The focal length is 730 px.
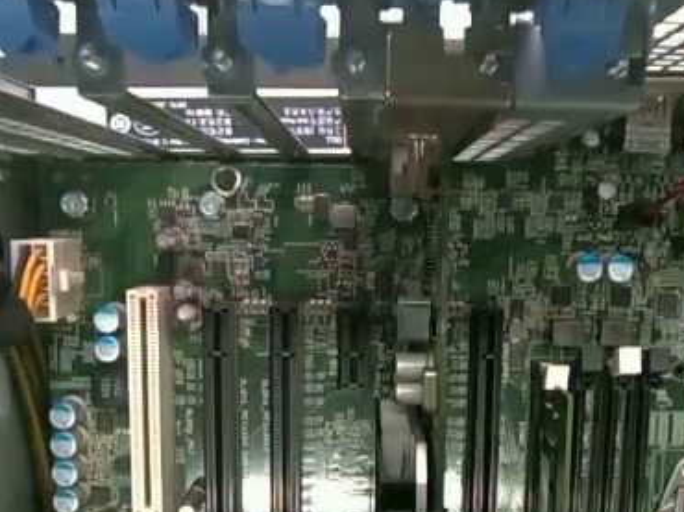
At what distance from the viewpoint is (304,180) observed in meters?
0.225

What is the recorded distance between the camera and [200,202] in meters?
0.225

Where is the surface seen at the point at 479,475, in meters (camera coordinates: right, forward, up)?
(0.043, 0.223, -0.069)

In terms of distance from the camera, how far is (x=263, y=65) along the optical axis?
11.3cm

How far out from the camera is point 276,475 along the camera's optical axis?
0.227 meters

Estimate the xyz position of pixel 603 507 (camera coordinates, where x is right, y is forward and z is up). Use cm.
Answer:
(8.3, 22.2, -8.0)

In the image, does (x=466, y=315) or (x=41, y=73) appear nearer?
(x=41, y=73)

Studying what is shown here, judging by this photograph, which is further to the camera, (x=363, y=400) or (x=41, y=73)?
(x=363, y=400)

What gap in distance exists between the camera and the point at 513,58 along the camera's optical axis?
4.40 inches

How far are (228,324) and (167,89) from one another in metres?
0.116

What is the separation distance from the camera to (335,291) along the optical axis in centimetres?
22.5

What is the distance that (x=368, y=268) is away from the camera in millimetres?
225

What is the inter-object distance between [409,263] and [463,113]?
0.334ft

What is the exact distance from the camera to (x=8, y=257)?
0.219 m

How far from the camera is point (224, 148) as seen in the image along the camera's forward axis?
20.4 centimetres

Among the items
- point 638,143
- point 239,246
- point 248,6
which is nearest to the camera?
point 248,6

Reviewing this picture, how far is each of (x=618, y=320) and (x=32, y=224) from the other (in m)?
0.183

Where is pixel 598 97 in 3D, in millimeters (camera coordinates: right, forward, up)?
(40, 113, 25)

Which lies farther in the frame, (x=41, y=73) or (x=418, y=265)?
(x=418, y=265)

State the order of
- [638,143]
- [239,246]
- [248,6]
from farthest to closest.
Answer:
[239,246], [638,143], [248,6]

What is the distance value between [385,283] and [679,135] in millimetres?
95

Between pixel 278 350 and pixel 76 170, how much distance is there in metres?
0.081

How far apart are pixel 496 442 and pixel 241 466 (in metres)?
0.081
